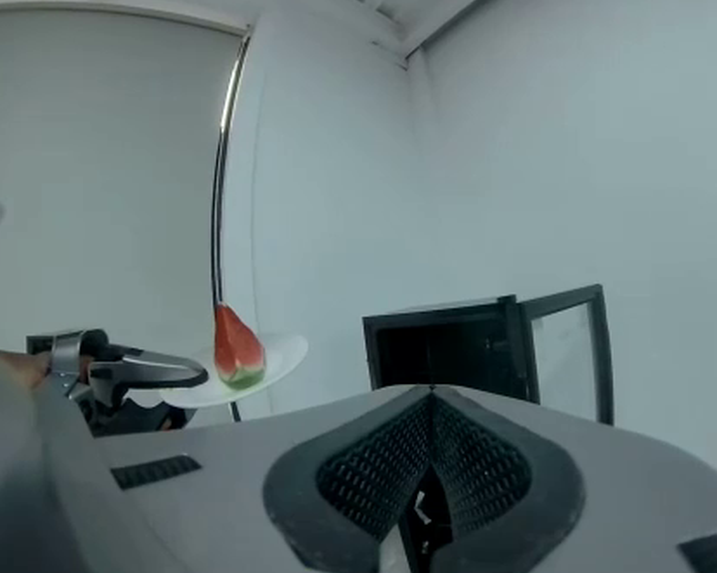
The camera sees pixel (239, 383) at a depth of 25 centimeters.
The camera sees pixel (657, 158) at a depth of 49 centimeters.
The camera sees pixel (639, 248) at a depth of 60 centimeters.
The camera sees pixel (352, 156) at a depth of 125 centimeters.
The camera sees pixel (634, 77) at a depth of 47 centimeters.
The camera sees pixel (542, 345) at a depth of 51 centimeters.
